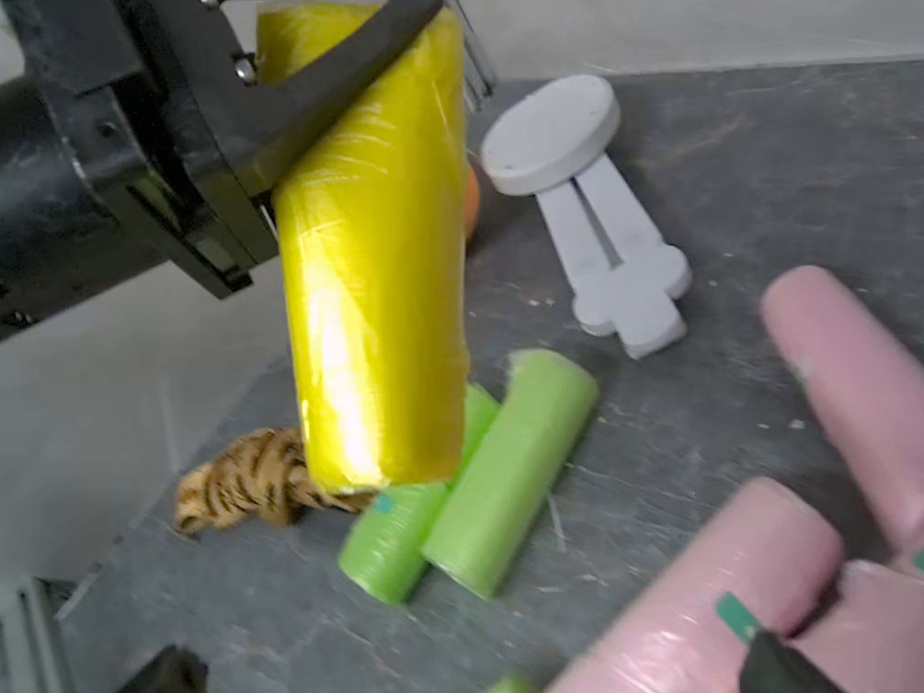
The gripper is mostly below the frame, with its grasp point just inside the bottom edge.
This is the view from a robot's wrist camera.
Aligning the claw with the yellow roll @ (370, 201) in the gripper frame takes 0.030 m left and 0.044 m up.
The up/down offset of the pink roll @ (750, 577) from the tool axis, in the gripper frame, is 0.114 m down.
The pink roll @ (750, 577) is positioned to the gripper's right.
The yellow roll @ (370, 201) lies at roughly 0.153 m from the camera.
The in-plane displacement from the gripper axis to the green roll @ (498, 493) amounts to 0.004 m right and 0.149 m down.
